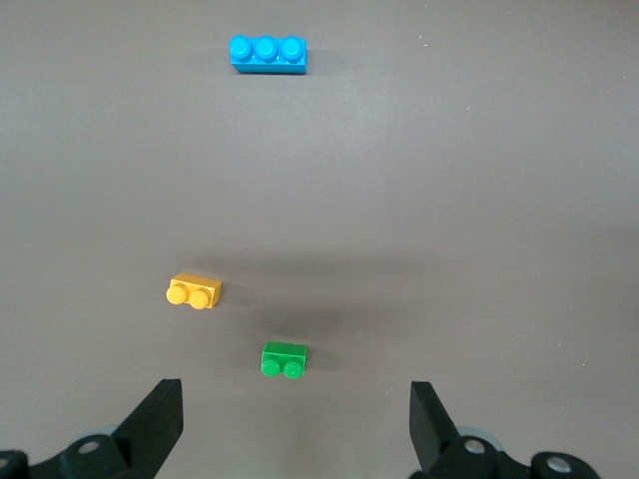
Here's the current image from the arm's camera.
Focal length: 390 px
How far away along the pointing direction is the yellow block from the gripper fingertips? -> 0.354 metres forward.
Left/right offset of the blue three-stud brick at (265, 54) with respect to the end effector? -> Estimate: 0.060 metres left.
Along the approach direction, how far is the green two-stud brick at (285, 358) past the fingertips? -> 0.375 metres along the approach axis.
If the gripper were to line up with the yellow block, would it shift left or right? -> Looks like left.
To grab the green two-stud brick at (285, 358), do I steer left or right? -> I'd say left.
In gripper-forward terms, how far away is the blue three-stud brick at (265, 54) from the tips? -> 0.324 metres ahead.
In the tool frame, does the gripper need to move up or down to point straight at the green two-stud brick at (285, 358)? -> Move the gripper down.
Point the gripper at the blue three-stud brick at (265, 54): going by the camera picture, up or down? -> Up in the wrist-cam view.
